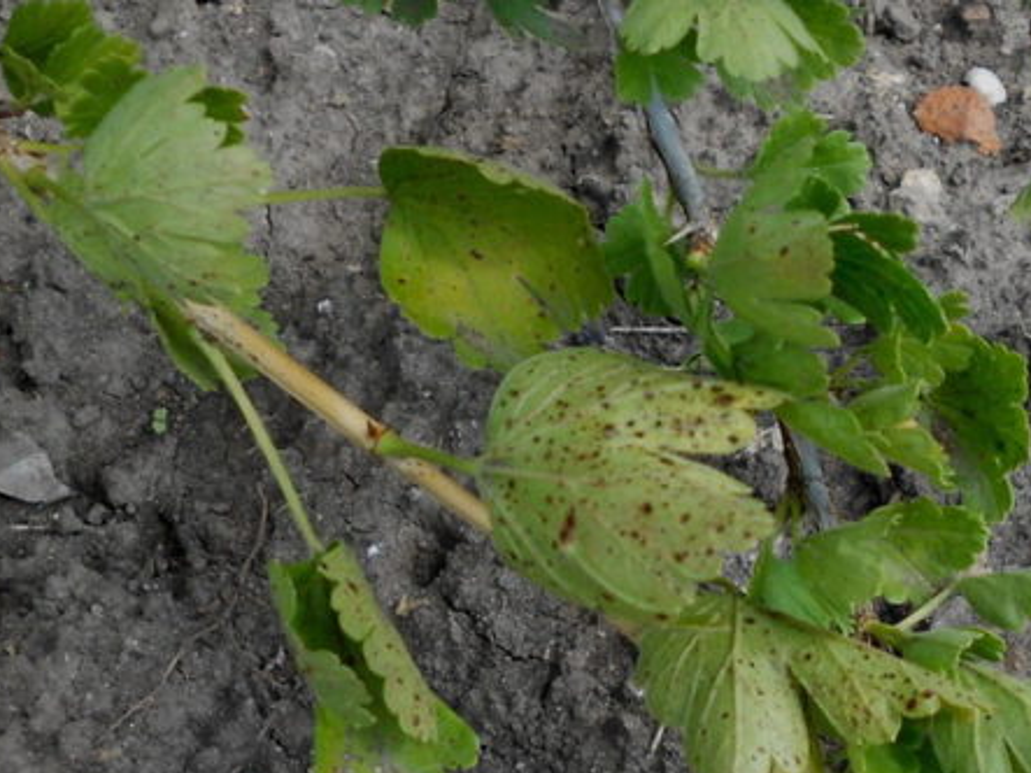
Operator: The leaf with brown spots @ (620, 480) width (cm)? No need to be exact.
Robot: A grasp on the leaf with brown spots @ (620, 480) requires a jaw opening of about 4 cm.
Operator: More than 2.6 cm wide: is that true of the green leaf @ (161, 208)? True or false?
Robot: true
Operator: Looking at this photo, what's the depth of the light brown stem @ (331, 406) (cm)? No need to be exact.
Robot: From where the picture was taken, the light brown stem @ (331, 406) is about 45 cm away.
